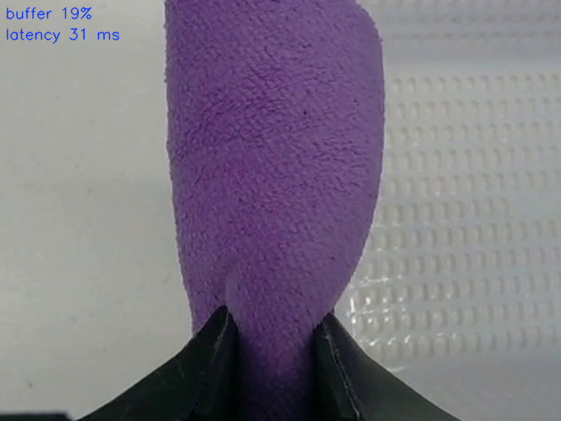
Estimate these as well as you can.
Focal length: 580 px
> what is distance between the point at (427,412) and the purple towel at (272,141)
3.0 in.
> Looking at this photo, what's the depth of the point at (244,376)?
5.2 in.
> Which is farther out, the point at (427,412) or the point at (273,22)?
The point at (273,22).
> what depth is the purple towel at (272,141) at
5.4 in.
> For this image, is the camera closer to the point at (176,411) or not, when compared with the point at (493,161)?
Yes.
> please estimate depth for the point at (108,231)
12.8 in.
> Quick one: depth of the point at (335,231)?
5.4 in.
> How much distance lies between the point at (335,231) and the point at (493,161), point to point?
9.8 in.
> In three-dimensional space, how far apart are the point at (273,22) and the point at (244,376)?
3.3 in.
